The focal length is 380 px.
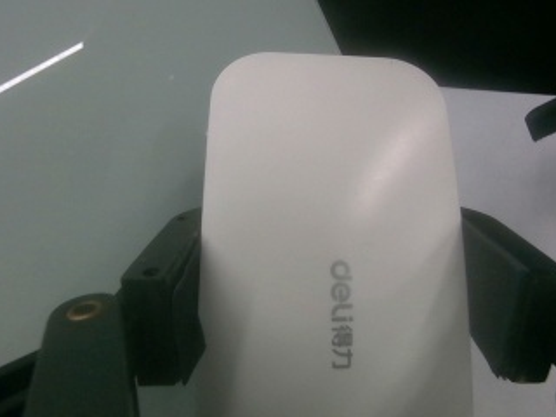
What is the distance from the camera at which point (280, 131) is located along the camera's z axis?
85 millimetres

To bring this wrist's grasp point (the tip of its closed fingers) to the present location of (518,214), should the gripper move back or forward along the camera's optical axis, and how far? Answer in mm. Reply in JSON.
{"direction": "forward", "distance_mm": 188}

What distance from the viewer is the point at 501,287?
0.225 feet

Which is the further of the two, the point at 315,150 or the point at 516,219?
the point at 516,219

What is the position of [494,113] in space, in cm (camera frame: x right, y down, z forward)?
(24.2, -10.6, 41.0)

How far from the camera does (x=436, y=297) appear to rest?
0.077 metres

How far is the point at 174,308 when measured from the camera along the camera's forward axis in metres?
0.067

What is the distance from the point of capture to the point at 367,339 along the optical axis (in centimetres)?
7.3

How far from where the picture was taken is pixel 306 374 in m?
0.072

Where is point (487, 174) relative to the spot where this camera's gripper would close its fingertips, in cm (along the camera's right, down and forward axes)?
(18.2, -3.9, 23.0)

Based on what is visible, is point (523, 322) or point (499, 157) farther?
point (499, 157)

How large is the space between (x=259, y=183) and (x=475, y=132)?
38.4 centimetres

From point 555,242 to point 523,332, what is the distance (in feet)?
0.881

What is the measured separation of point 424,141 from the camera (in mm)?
86

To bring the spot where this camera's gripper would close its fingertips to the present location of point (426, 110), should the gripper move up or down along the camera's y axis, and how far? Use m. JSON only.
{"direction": "up", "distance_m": 0.031}

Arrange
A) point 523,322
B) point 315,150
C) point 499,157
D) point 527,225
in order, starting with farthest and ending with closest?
point 499,157 → point 527,225 → point 315,150 → point 523,322

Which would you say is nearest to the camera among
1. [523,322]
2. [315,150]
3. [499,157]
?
[523,322]

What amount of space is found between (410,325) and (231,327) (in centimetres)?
3.6

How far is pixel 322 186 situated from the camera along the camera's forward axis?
3.18 inches

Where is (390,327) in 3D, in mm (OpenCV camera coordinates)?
(22, 24, 74)

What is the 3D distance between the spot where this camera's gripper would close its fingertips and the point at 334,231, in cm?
3.5

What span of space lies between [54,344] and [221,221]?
0.118 ft

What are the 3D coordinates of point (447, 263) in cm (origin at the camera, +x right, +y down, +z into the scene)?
(3.7, 1.2, 8.0)

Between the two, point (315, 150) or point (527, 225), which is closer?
point (315, 150)

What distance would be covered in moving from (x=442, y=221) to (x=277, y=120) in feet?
0.141

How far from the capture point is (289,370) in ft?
0.237
